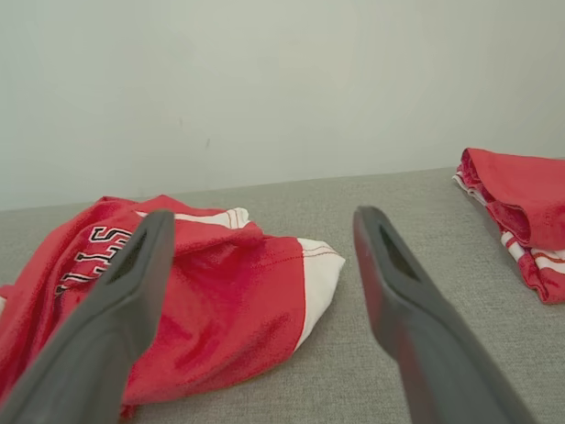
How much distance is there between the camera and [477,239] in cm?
34.1

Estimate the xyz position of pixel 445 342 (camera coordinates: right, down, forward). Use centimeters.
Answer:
(2.7, 2.1, 7.6)

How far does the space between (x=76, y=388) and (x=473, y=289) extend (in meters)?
0.274

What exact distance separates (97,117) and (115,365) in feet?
2.057

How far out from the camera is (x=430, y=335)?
7.8cm

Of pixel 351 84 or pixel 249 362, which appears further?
pixel 351 84

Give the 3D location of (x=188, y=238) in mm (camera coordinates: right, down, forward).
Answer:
(-54, 15, 260)

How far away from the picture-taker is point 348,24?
1.836 ft

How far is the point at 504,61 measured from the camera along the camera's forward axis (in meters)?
0.573

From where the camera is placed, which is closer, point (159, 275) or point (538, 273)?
point (159, 275)

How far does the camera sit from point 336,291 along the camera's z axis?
0.303 m

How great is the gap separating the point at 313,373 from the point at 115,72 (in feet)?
1.681

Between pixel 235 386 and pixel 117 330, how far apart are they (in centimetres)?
18.4

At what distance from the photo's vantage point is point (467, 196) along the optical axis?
0.404 metres

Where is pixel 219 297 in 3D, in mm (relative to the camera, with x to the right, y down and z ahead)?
(-36, 49, 263)

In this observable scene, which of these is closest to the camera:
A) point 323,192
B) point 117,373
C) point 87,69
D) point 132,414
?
point 117,373

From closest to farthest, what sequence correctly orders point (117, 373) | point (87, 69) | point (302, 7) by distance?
1. point (117, 373)
2. point (302, 7)
3. point (87, 69)

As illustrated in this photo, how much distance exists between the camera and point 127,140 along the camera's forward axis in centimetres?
64.8

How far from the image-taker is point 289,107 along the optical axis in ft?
2.019

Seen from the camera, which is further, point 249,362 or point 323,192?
point 323,192

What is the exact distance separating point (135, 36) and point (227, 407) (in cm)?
50.5

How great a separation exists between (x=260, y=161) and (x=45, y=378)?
598 millimetres

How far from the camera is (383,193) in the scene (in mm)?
428
